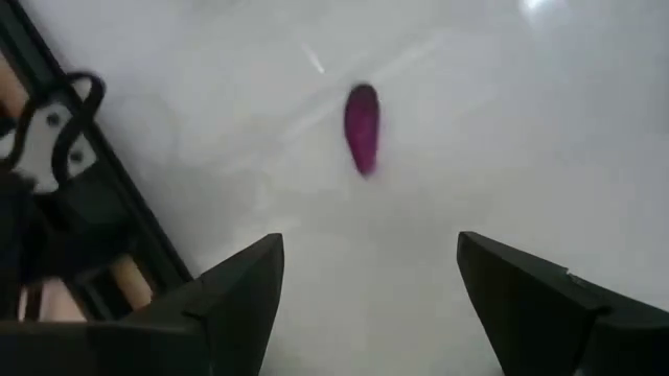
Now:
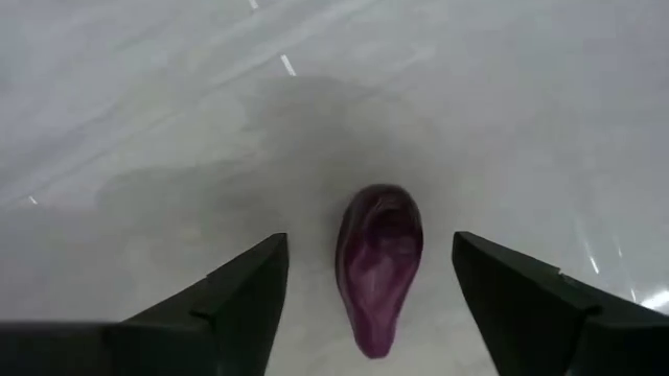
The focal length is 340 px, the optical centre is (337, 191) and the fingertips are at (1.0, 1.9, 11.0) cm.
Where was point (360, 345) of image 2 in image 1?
[359, 170]
